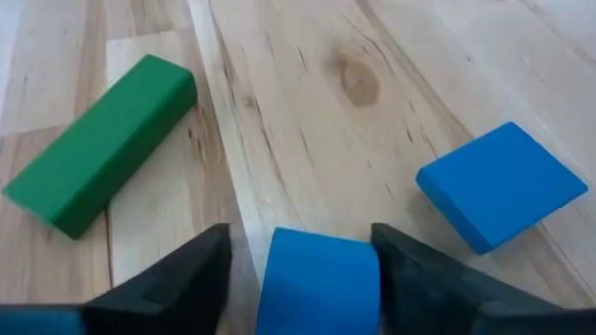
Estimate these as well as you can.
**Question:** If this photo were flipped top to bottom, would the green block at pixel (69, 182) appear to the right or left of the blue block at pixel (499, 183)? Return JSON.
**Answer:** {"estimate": "left"}

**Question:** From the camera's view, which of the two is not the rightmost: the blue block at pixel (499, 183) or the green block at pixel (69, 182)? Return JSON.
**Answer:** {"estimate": "the green block"}

